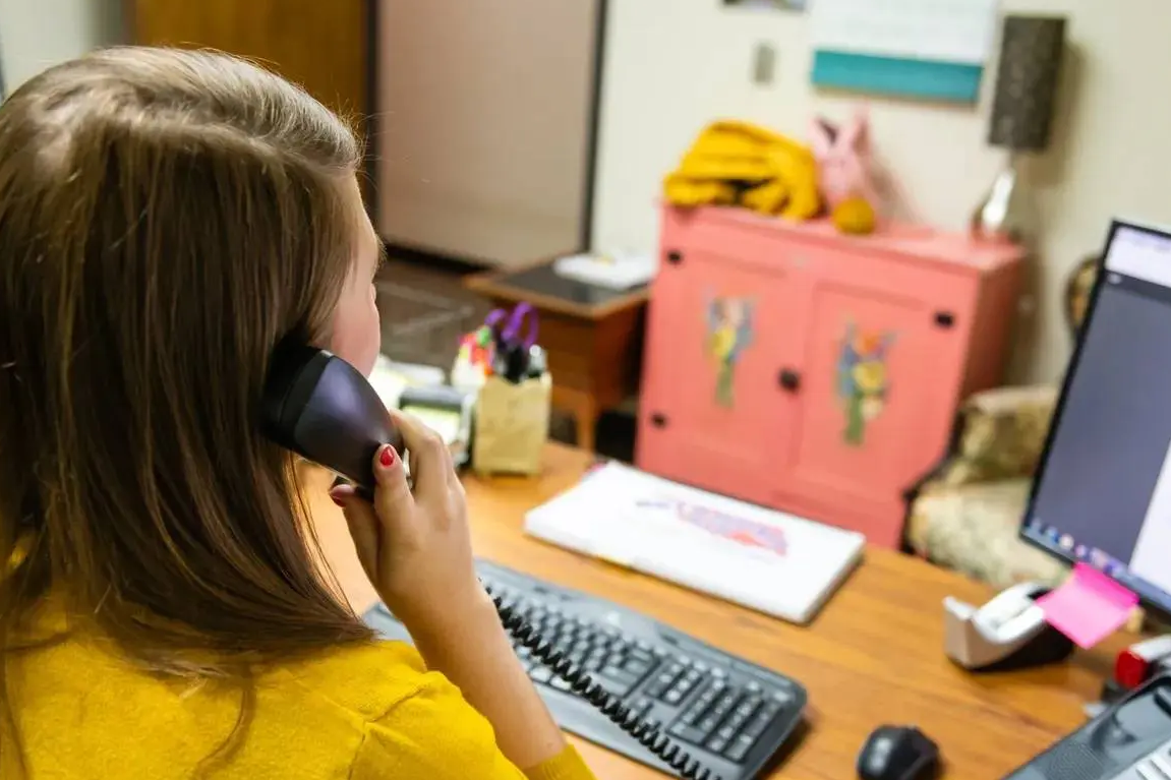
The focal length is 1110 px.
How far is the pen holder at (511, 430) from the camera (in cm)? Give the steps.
Edges: (499, 376), (499, 474)
Physical size across the view ≈ 13.2 cm
Size in pixels = 474 − 376 = 98 px
Distance = focal length × physical size / size in pixels = 1110 × 13.2 / 98 = 149.5 cm
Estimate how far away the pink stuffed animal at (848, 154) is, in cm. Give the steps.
Edges: (862, 110), (873, 210)
Physical size across the view ≈ 27.4 cm
Size in pixels = √((873 − 862)² + (210 − 110)²) = 101 px
Distance = focal length × physical size / size in pixels = 1110 × 27.4 / 101 = 301.1 cm
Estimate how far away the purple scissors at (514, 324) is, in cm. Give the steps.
Edges: (484, 324), (538, 324)
Physical size across the view ≈ 7.4 cm
Size in pixels = 538 − 484 = 54 px
Distance = focal length × physical size / size in pixels = 1110 × 7.4 / 54 = 152.1 cm
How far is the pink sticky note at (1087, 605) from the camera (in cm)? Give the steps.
Edges: (1060, 632), (1113, 580)
Physical size across the view ≈ 7.7 cm
Size in pixels = √((1113 − 1060)² + (632 − 580)²) = 74 px
Distance = focal length × physical size / size in pixels = 1110 × 7.7 / 74 = 115.5 cm
